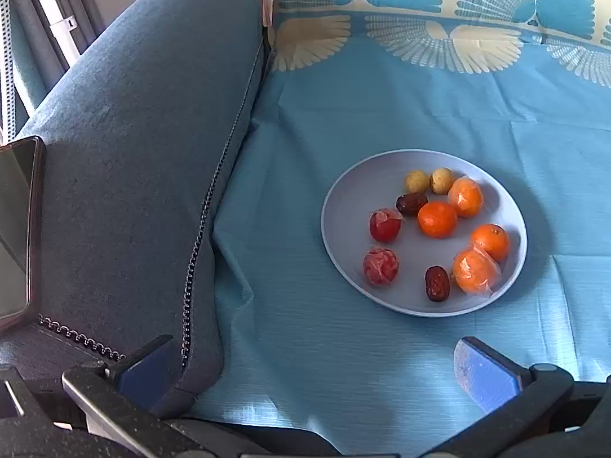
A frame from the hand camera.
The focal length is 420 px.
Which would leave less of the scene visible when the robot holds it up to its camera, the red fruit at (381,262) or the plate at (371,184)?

The plate

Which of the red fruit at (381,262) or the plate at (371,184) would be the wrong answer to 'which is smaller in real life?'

The plate

